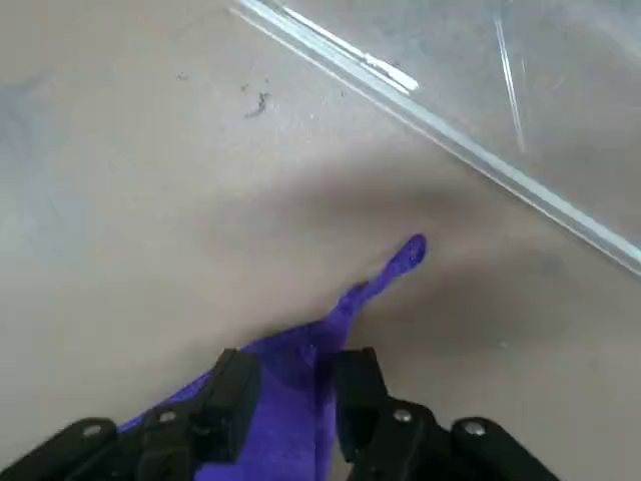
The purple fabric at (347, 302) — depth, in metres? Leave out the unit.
0.177

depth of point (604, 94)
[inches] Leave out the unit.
5.9

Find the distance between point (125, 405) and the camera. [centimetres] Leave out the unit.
20.8

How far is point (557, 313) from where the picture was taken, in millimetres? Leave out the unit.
170

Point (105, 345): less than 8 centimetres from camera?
No.

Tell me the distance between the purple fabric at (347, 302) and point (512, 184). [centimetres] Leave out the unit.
8.7

